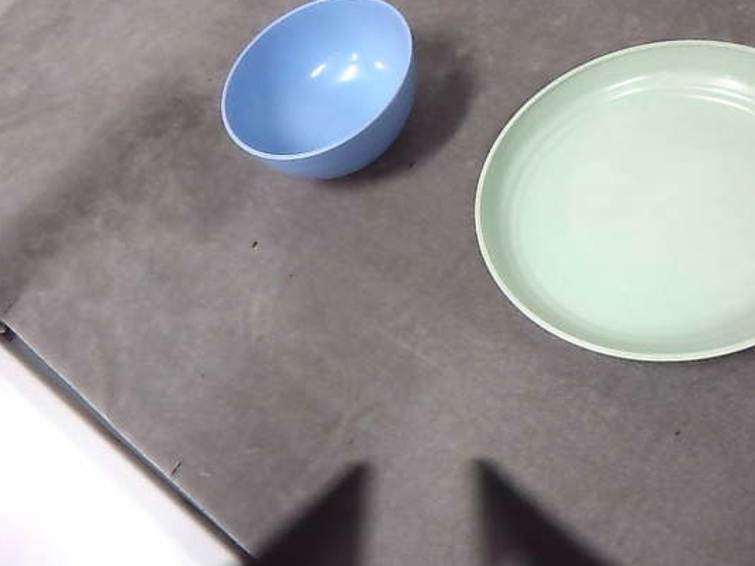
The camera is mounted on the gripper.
Input: What lateral correction lines the TCP up with the bowl seen at (x=320, y=85)?
Output: left 7.2 centimeters
Input: how far in front of the tool tip is the bowl seen at (x=320, y=85), along the approach
Output: 39.6 centimeters
Input: Is the plate seen at (x=671, y=197) less than 20 centimeters from the gripper's fingertips?
Output: no
